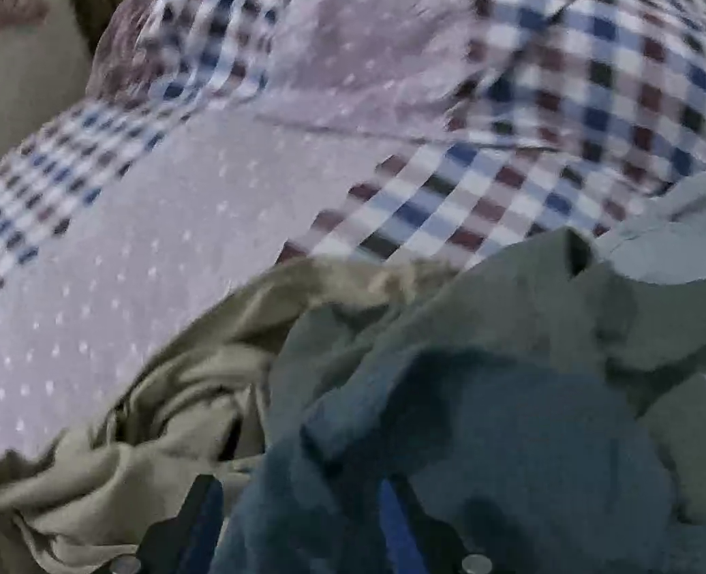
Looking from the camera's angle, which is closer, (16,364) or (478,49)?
(16,364)

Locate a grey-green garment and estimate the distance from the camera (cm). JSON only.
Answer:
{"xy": [651, 327], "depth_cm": 22.2}

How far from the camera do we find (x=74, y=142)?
47.6 cm

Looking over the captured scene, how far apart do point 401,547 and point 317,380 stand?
9.5 cm

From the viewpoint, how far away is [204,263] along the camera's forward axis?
31.6 centimetres

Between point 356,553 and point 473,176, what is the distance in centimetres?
32.9

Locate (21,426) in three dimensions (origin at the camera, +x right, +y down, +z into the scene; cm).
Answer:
(-25.2, 9.3, 23.1)

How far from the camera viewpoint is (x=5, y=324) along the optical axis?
29.0cm

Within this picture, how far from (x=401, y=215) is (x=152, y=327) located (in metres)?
0.213

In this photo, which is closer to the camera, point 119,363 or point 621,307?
point 621,307

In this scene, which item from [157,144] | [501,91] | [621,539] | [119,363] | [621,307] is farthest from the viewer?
[157,144]

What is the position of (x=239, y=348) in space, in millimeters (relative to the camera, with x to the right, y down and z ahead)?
(-58, 30, 206)

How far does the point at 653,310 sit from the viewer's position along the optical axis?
230 millimetres

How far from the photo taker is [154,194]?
0.380m

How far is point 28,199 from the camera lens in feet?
1.329

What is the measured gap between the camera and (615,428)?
0.462 ft

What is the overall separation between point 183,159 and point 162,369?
0.981ft

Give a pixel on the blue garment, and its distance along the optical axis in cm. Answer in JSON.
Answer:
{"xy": [501, 449], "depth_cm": 13.7}

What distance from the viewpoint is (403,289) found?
27.5cm
